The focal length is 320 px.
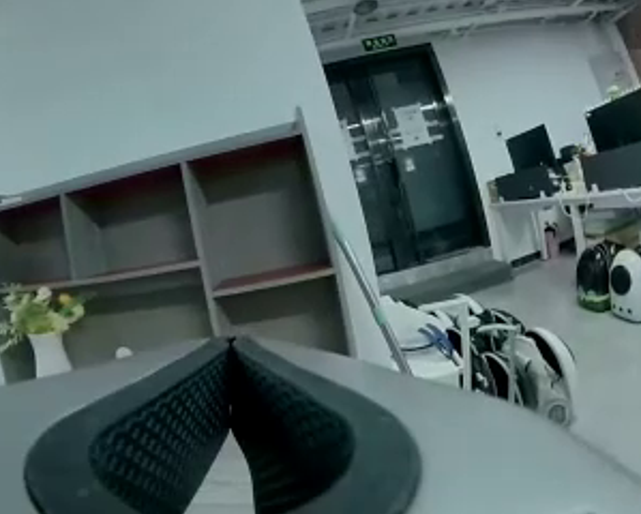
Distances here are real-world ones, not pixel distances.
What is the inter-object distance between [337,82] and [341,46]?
0.478 metres

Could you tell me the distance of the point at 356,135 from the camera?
335.1 centimetres

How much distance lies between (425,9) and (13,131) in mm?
3845

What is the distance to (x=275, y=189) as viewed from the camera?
724mm

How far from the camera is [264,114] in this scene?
2.314 feet

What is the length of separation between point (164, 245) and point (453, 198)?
11.153 ft

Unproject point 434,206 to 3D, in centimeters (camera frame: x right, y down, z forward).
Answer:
(123.2, -50.5, 351.8)

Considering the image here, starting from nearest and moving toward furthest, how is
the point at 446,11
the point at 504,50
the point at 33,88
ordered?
the point at 33,88 → the point at 446,11 → the point at 504,50

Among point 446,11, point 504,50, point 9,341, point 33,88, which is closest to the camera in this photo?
point 9,341

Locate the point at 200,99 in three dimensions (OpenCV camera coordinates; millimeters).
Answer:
(-284, -381, 685)

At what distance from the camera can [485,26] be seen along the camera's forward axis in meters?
3.270

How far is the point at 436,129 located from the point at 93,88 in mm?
3482

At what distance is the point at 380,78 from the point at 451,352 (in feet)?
10.332

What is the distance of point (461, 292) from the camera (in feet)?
10.553

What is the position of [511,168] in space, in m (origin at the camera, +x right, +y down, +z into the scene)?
(2.191, -0.892, 3.490)

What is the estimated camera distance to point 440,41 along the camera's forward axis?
3.260 m

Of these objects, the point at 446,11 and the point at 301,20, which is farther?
the point at 446,11

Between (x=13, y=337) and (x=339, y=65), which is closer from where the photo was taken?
(x=13, y=337)

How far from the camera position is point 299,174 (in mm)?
723

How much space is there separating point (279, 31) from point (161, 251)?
2.081 ft

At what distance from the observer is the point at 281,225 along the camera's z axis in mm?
735

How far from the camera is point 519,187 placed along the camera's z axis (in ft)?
9.542

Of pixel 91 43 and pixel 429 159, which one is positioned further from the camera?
pixel 429 159
